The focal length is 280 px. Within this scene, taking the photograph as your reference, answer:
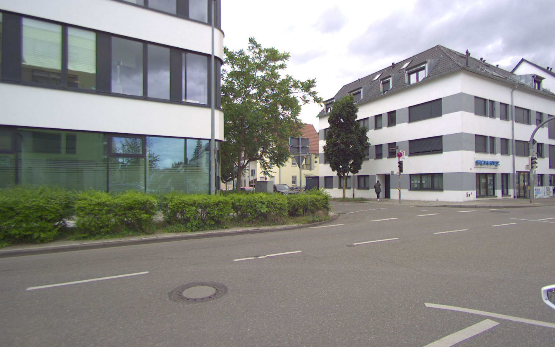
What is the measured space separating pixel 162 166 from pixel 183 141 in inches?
127

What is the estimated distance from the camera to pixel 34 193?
7331 millimetres

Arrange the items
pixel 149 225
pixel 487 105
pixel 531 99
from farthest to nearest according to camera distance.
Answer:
pixel 531 99
pixel 487 105
pixel 149 225

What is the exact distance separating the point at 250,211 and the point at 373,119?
21187mm

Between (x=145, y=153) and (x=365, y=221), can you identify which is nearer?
(x=365, y=221)

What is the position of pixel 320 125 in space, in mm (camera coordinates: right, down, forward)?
(4992, -5841, 34487)

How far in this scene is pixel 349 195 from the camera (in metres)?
26.7

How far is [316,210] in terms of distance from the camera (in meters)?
11.8

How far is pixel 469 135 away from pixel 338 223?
16684 mm

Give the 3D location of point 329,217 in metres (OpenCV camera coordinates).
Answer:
(2.20, 1.77, 12.60)

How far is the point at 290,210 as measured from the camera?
476 inches

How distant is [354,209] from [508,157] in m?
17.5

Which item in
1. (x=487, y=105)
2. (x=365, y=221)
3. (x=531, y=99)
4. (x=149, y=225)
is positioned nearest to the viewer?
(x=149, y=225)

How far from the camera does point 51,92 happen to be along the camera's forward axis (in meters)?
10.2

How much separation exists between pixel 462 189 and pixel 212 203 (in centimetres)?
1915

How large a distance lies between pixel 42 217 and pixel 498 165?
2851 centimetres

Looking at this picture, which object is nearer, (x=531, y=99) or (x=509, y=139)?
(x=509, y=139)

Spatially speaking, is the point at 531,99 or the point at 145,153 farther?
the point at 531,99

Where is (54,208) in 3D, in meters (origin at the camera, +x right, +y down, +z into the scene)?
(-5.85, 0.83, 7.39)

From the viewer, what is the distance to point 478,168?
2164 centimetres

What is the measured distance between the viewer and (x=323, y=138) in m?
34.0

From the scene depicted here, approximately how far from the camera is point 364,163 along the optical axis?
28.5 meters

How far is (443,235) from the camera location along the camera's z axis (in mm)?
7448
